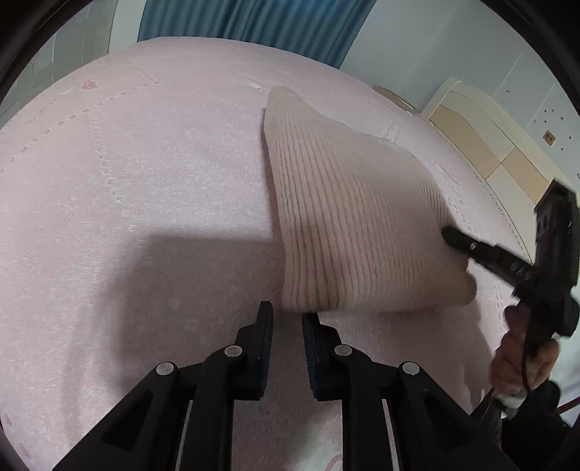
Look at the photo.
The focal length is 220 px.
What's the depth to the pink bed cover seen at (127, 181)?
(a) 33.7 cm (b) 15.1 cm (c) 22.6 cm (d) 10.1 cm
b

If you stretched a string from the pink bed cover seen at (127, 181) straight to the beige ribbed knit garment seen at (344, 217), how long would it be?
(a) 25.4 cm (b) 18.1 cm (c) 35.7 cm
b

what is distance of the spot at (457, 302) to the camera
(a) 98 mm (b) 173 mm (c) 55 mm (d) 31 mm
b

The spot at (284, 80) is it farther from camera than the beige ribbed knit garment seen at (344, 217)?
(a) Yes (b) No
a

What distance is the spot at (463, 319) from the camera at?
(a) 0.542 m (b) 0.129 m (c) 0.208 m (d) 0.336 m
c

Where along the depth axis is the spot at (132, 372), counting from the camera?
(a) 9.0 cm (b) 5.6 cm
a

